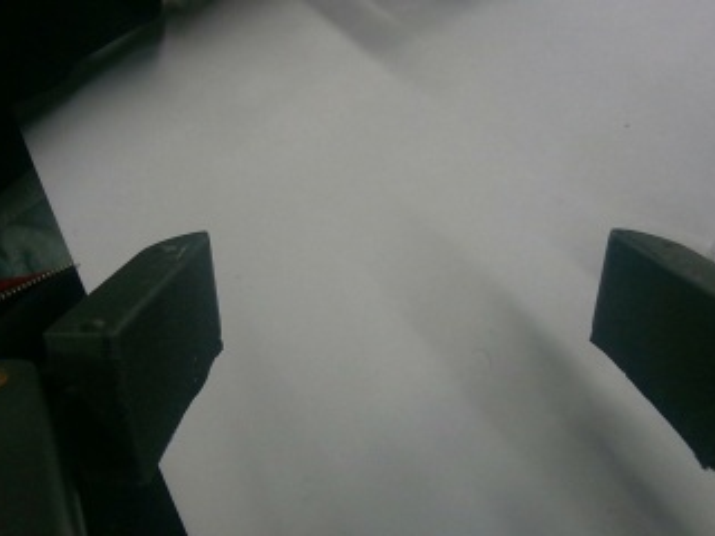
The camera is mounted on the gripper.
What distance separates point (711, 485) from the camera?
0.107 m
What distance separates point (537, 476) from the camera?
0.120 m
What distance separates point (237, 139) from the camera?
0.216 m
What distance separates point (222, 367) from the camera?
0.169 m
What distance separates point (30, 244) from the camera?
0.308 m
